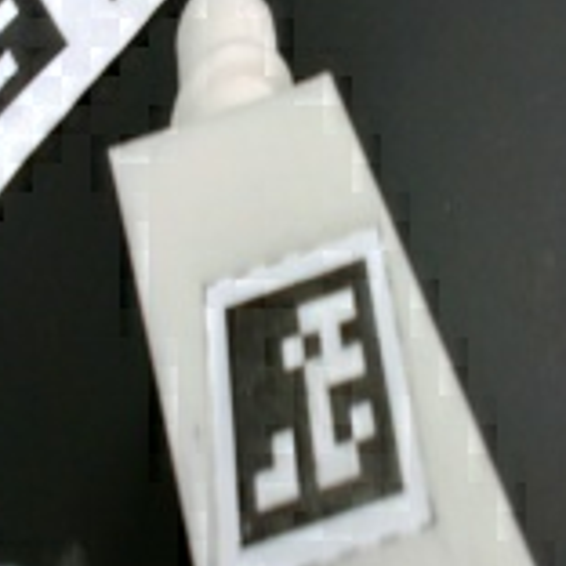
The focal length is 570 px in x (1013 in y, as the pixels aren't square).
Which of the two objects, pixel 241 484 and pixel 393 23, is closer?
pixel 241 484

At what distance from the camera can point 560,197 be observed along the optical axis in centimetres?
11.8

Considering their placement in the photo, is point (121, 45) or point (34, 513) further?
point (121, 45)

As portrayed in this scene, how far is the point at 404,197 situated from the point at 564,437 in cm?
4.2

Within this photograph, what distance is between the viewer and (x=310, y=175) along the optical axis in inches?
3.29

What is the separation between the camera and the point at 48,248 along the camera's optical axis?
0.132m

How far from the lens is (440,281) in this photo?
0.378 ft

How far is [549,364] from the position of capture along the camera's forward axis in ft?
0.348

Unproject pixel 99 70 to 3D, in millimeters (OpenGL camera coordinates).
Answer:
(-47, 30, -149)

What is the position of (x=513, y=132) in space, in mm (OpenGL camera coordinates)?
(51, 19, -125)

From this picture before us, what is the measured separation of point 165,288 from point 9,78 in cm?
9.5

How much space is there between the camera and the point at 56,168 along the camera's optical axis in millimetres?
140

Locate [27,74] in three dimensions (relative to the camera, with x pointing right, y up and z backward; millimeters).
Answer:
(-66, 30, -152)

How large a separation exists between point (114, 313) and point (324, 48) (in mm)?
61

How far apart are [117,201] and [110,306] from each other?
0.016m

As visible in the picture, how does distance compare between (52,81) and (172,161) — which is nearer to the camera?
(172,161)

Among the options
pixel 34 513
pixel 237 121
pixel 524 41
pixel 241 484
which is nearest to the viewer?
pixel 241 484

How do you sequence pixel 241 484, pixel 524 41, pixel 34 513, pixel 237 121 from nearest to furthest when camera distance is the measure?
pixel 241 484
pixel 237 121
pixel 34 513
pixel 524 41

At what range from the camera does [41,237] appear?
133 mm

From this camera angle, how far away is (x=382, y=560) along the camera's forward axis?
63mm

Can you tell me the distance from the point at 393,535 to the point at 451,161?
2.85 inches

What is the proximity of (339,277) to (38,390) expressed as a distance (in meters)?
0.073

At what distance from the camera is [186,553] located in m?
0.104
